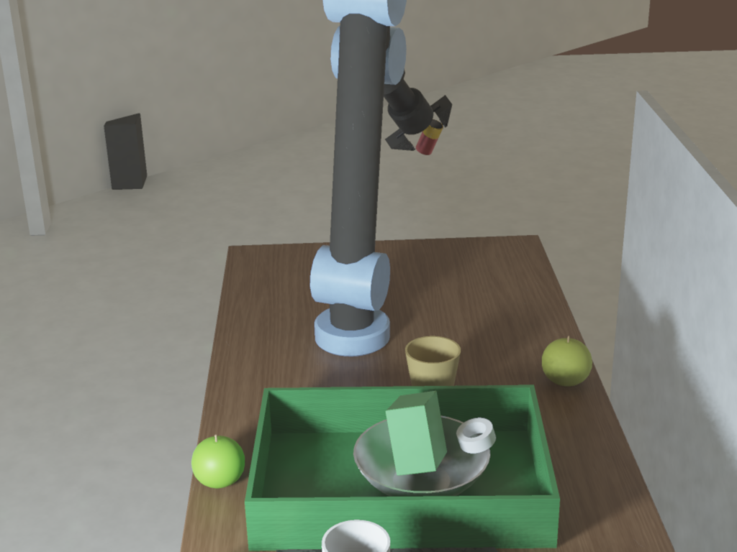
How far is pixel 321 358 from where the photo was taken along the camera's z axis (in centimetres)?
183.8

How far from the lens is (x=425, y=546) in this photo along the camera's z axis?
1.412m

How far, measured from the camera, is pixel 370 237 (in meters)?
1.803

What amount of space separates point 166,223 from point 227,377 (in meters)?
2.240

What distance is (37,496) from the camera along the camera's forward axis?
2575 millimetres

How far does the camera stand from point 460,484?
151.3 centimetres

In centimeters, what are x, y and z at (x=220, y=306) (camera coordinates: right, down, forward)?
(-25.9, 5.4, 200.5)

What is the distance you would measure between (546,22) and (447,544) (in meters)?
4.599

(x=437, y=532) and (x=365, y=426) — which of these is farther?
(x=365, y=426)

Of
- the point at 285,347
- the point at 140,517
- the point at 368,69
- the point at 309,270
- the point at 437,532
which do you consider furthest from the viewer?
the point at 140,517

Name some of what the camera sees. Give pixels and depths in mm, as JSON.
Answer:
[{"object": "battery", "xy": [429, 138], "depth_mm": 2129}]

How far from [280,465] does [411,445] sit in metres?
0.207

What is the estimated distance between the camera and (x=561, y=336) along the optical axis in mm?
1888

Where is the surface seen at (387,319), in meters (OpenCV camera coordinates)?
(0.031, 0.071, 1.879)

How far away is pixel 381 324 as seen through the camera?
1.862m

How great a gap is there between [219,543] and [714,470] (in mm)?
803

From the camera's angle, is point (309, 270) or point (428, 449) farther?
point (309, 270)

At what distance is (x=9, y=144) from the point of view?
393.1 centimetres
